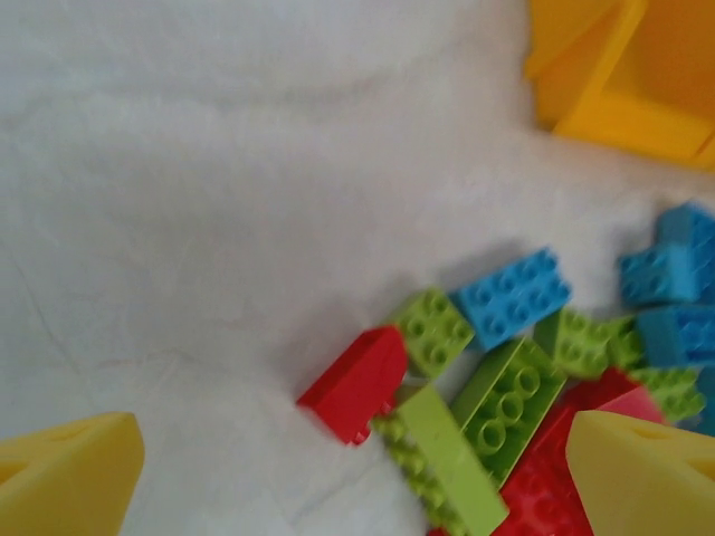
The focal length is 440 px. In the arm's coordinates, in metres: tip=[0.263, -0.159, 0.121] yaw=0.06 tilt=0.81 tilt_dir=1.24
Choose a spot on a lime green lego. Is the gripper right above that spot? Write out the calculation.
Lime green lego: at (463, 503)
Going straight down, the gripper lands at: (261, 416)
Offset right in the image ≈ 0.075 m
Offset up in the image ≈ -0.033 m
Image right, in the arm's axes = (cos(yaw), sin(yaw)) = (cos(0.06), sin(0.06)) = (0.998, 0.060)
Image up, in the arm's axes = (-sin(yaw), cos(yaw)) = (-0.060, 0.998)
Move = offset right · image right + offset up · image up = 0.075 · (0.998, 0.060) + (-0.033) · (-0.060, 0.998) = (0.077, -0.028) m
Target = tip + move = (0.263, -0.159) + (0.077, -0.028) = (0.340, -0.187) m
Distance to move = √(0.077² + (-0.028)²) = 0.082 m
Lined up (within 0.02 m)? 0.082 ≥ 0.02, so no
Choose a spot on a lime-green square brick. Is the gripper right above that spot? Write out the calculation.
Lime-green square brick: at (436, 332)
Going straight down, the gripper lands at: (261, 416)
Offset right in the image ≈ 0.073 m
Offset up in the image ≈ 0.036 m
Image right, in the arm's axes = (cos(yaw), sin(yaw)) = (cos(0.06), sin(0.06)) = (0.998, 0.060)
Image up, in the arm's axes = (-sin(yaw), cos(yaw)) = (-0.060, 0.998)
Move = offset right · image right + offset up · image up = 0.073 · (0.998, 0.060) + 0.036 · (-0.060, 0.998) = (0.071, 0.040) m
Target = tip + move = (0.263, -0.159) + (0.071, 0.040) = (0.334, -0.119) m
Distance to move = √(0.071² + 0.040²) = 0.081 m
Lined up (within 0.02 m)? 0.081 ≥ 0.02, so no
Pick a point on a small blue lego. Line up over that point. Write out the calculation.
Small blue lego: at (522, 293)
Going straight down, the gripper lands at: (261, 416)
Offset right in the image ≈ 0.124 m
Offset up in the image ≈ 0.058 m
Image right, in the arm's axes = (cos(yaw), sin(yaw)) = (cos(0.06), sin(0.06)) = (0.998, 0.060)
Image up, in the arm's axes = (-sin(yaw), cos(yaw)) = (-0.060, 0.998)
Move = offset right · image right + offset up · image up = 0.124 · (0.998, 0.060) + 0.058 · (-0.060, 0.998) = (0.120, 0.065) m
Target = tip + move = (0.263, -0.159) + (0.120, 0.065) = (0.383, -0.094) m
Distance to move = √(0.120² + 0.065²) = 0.136 m
Lined up to begin with (within 0.02 m)? 0.136 ≥ 0.02, so no
